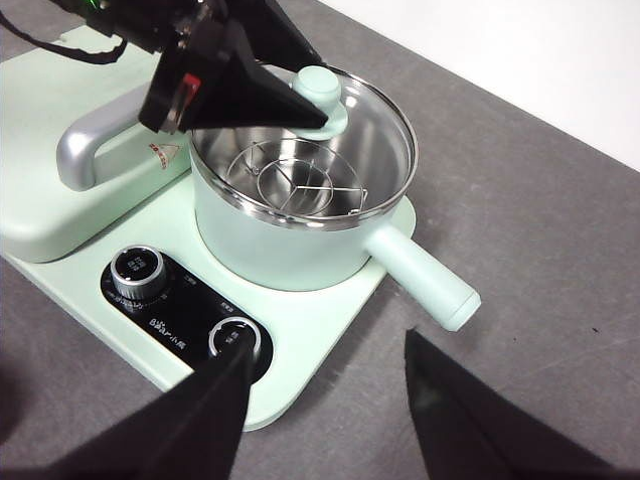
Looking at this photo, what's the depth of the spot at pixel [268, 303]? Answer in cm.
33.0 cm
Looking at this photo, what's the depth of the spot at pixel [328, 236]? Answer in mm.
283 mm
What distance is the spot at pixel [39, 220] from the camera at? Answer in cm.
30.0 cm
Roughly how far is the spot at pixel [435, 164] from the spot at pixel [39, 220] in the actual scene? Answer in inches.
15.9 in
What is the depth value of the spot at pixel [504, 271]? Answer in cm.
45.9 cm
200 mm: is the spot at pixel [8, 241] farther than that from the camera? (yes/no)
yes
